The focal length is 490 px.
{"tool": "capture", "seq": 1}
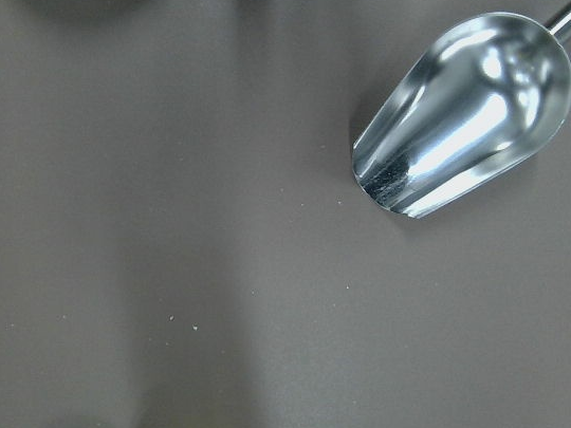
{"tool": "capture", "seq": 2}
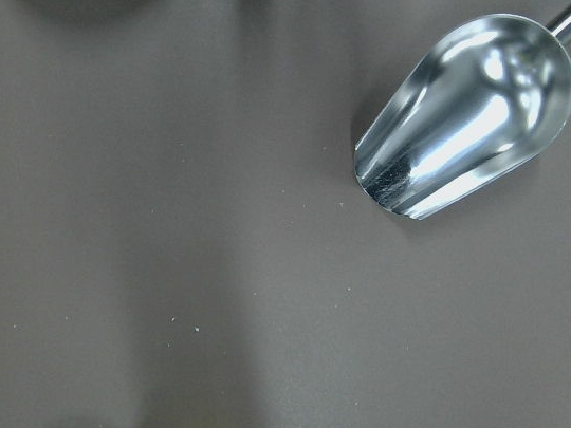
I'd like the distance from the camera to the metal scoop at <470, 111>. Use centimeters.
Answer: That's 33 centimeters.
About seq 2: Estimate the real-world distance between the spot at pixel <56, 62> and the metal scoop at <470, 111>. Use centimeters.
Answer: It comes to 30 centimeters.
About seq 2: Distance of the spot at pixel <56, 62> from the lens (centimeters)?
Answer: 36 centimeters from the camera.
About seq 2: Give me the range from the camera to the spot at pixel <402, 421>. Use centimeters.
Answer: The spot at pixel <402, 421> sits about 37 centimeters away.
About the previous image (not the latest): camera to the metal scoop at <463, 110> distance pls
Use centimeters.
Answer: About 33 centimeters from the camera.
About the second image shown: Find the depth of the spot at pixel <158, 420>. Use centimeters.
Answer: 37 centimeters or so.
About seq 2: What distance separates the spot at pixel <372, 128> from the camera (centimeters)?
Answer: About 34 centimeters from the camera.
